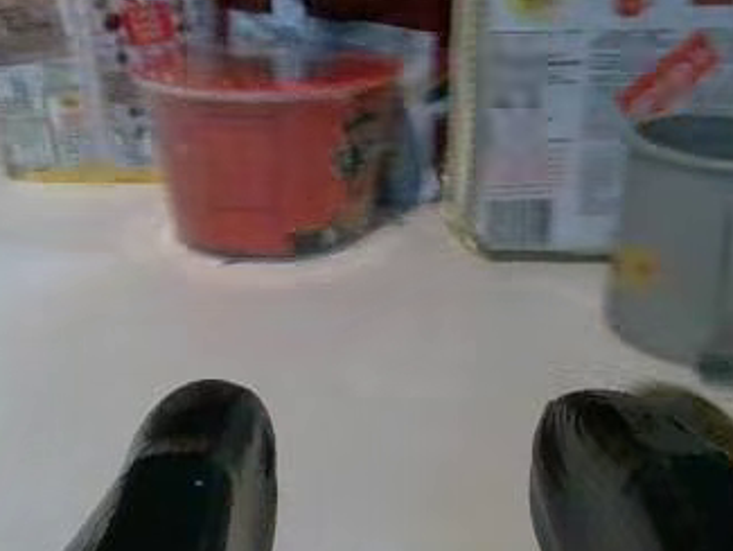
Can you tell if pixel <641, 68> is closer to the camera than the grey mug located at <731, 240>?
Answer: nope
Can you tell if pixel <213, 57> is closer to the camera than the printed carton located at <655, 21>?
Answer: nope
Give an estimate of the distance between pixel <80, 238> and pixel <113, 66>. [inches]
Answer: 4 in
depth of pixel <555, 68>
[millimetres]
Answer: 397 mm
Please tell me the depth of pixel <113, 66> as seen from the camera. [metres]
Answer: 0.52 m
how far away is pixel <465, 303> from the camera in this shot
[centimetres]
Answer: 40 cm
